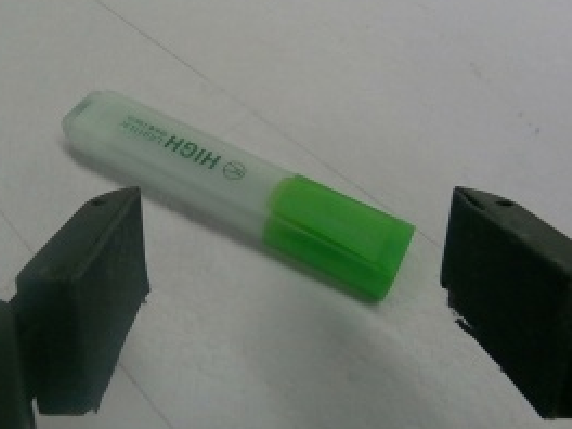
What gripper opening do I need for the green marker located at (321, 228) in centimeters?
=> 2.3
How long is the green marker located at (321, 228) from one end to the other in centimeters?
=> 11.8
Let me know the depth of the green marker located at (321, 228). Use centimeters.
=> 13.6
